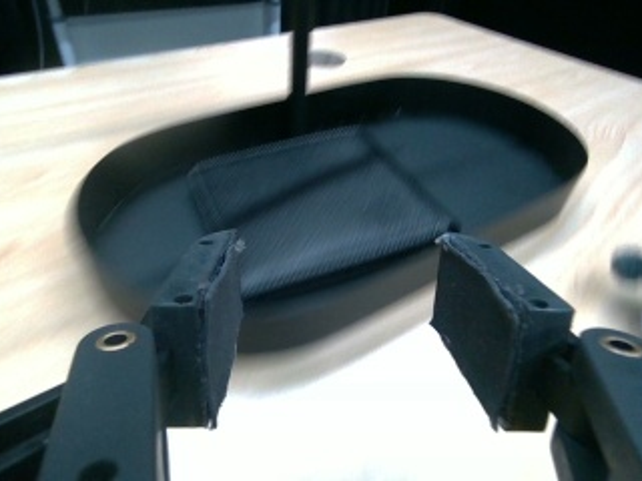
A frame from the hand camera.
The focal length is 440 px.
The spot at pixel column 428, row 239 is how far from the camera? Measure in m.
~0.212 m
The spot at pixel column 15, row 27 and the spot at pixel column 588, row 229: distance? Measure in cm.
~184.5 cm
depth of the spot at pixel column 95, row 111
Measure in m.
~0.318 m
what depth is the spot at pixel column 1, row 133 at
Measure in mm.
~284 mm
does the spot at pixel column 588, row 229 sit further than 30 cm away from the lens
No
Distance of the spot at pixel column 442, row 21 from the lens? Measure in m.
~0.584 m
